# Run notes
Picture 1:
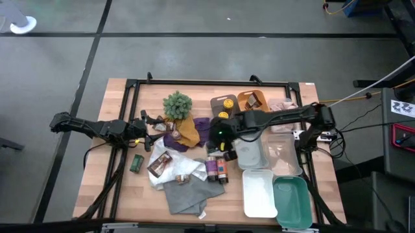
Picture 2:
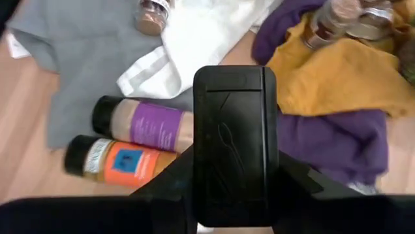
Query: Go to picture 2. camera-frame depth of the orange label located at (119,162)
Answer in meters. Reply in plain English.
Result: I'd say 0.213m.
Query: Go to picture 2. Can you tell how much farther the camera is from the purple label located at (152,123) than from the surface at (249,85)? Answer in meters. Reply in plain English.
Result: 0.143m more distance.
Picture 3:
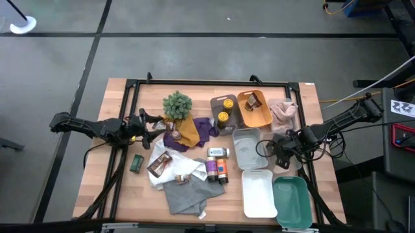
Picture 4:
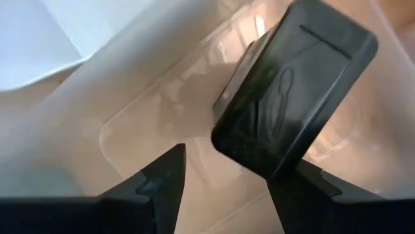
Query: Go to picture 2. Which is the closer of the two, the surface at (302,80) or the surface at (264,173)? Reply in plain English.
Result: The closer one is the surface at (264,173).
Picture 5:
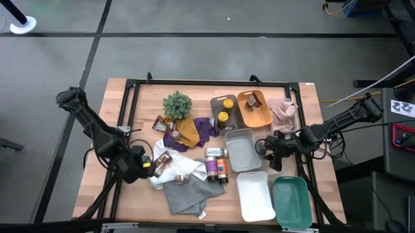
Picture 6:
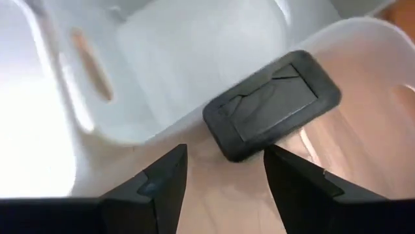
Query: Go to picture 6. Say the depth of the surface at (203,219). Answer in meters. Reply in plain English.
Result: About 0.186m from the camera.
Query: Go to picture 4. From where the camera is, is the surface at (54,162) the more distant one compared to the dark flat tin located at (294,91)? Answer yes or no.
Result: Yes.
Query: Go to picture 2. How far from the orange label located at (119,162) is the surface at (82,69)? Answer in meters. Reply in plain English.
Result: That's roughly 0.124m.
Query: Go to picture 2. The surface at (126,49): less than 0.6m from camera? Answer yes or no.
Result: Yes.
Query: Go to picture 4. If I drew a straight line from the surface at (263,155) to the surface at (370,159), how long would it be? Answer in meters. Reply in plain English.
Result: Somewhere around 0.150m.
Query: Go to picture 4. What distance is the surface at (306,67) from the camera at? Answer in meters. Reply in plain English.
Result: 0.065m or so.
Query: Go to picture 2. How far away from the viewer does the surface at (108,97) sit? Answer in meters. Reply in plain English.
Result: The camera is 0.234m from the surface at (108,97).
